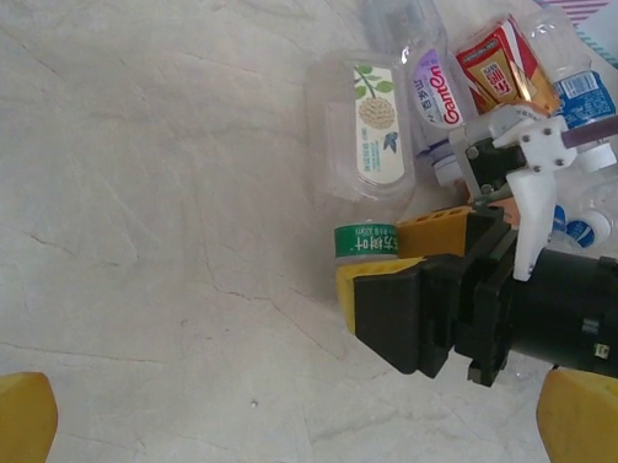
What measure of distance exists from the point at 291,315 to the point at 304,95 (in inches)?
6.44

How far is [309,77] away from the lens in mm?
365

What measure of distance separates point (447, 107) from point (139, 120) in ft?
0.706

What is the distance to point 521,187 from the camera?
21.7 centimetres

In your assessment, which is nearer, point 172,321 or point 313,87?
point 172,321

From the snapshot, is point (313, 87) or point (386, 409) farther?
point (313, 87)

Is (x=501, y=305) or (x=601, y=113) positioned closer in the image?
(x=501, y=305)

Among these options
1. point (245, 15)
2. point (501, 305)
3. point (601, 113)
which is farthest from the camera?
point (601, 113)

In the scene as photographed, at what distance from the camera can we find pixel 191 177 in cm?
29.5

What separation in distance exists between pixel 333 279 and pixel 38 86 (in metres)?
0.213

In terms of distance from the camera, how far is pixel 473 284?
234 mm

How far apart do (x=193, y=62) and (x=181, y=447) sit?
237 millimetres

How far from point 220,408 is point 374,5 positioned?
34.0 cm

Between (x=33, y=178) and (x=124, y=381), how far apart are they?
0.118 meters

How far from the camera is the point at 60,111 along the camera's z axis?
0.268m

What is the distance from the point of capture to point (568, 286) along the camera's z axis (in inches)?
8.99

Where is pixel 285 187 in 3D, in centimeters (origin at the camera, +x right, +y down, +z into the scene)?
(-1.6, -3.0, 32.6)

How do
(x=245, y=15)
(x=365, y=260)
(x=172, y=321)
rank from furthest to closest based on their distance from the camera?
1. (x=245, y=15)
2. (x=365, y=260)
3. (x=172, y=321)

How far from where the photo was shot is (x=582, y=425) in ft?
0.271

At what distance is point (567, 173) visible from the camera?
19.38 inches

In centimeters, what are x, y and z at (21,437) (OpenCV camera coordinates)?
(-5.0, 3.6, 8.2)

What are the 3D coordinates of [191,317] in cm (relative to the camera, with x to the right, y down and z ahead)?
(-6.7, 4.8, 27.1)

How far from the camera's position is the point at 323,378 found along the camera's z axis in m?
0.300
